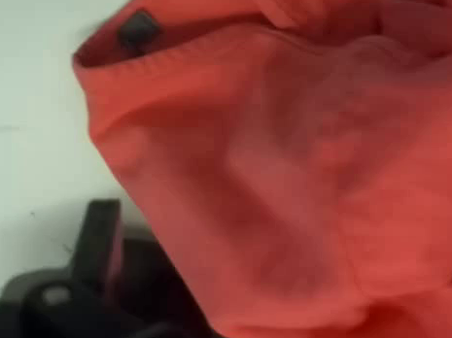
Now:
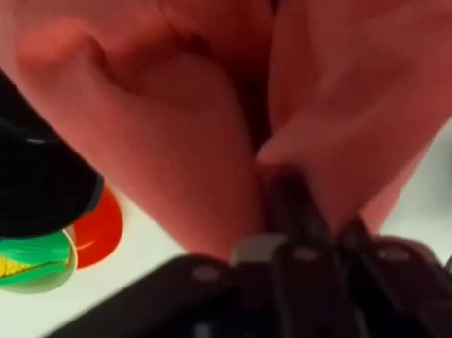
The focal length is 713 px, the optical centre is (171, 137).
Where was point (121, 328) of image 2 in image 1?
on the gripper
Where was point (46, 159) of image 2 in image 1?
out of view
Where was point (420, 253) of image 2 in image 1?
on the gripper
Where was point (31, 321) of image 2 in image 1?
out of view
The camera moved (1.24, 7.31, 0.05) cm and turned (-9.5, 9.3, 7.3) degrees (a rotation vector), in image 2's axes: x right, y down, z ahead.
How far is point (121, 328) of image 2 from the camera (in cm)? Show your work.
Same point in image 1: it moves with the camera, so can't triangulate
Depth by eye ≈ 10.6 cm
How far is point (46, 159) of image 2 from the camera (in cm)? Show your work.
Same point in image 1: out of view, so can't triangulate
Depth by eye ≈ 39.5 cm
